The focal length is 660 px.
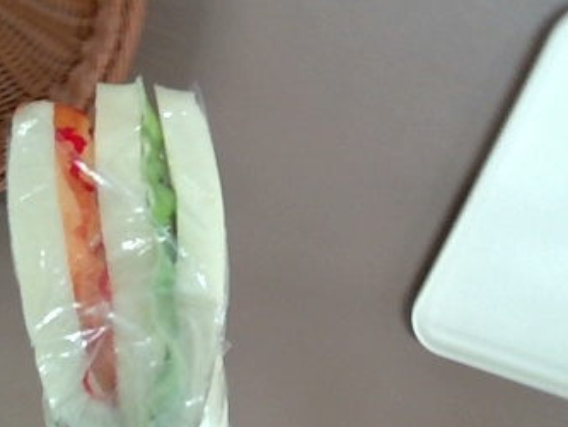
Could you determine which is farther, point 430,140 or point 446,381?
point 446,381

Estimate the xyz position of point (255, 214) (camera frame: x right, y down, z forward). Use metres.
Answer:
(-0.022, 0.001, 0.475)

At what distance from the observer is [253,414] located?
0.54m

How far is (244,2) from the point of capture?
421 millimetres

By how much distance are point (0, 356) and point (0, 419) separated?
0.06 m

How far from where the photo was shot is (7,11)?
1.324 feet

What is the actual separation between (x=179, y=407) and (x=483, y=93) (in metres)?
0.37

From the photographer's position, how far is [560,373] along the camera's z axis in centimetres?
52.4

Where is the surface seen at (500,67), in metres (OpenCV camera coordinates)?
(0.140, -0.095, 0.440)

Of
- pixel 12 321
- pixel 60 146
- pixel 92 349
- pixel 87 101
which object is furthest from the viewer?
pixel 12 321

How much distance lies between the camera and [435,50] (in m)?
0.43

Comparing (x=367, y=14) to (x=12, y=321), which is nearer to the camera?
(x=367, y=14)

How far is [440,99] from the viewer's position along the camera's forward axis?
1.468ft

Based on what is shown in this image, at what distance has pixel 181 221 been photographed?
145 mm

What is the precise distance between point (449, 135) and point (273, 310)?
179mm

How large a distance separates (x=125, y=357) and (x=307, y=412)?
0.43m

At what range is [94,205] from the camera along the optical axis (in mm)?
141

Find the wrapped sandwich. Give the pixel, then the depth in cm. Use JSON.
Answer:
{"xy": [121, 289], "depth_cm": 13.2}
